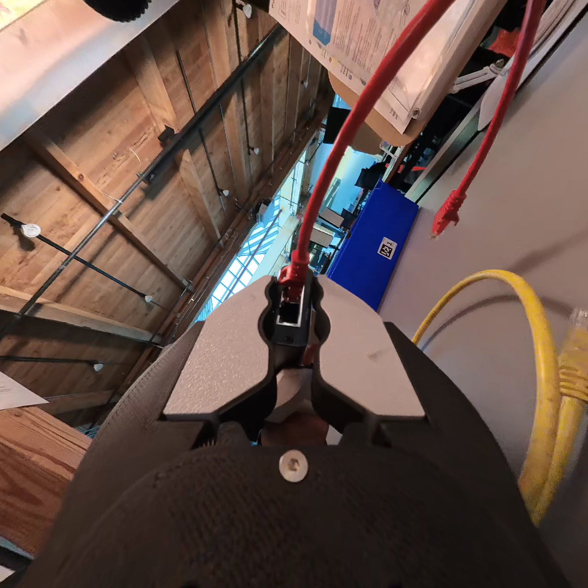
Between the spot at pixel 442,165 and the spot at pixel 271,89, the one that lies farther from the camera is the spot at pixel 271,89.
Weighing the spot at pixel 405,360 against the spot at pixel 500,402 for camera distance, the nearer is the spot at pixel 405,360.
The picture puts the spot at pixel 1,200 at a depth of 2034 mm.
In camera coordinates, the spot at pixel 250,61 has a depth of 3374 mm.
The distance between the lens and the spot at pixel 397,136 is 425 mm.
distance from the spot at pixel 397,136 to the spot at pixel 1,200 is roughly 3093 mm
The spot at pixel 250,61 and the spot at pixel 442,165 are 4180 mm apart.
